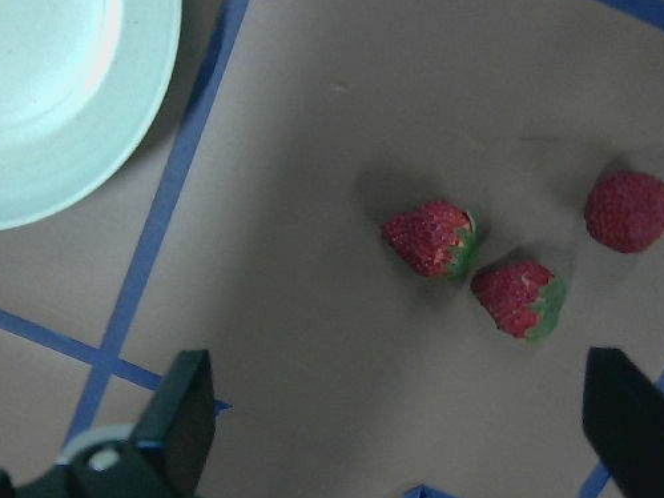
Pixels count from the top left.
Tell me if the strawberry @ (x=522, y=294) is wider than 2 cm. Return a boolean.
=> true
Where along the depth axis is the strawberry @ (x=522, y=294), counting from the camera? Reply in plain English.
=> That's 24.2 cm.
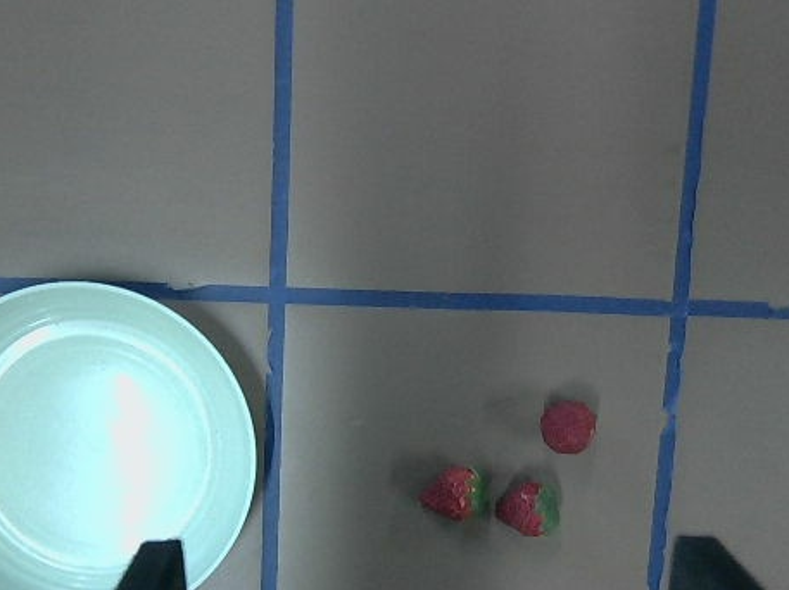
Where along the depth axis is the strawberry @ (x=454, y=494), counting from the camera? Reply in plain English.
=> That's 45.8 cm.
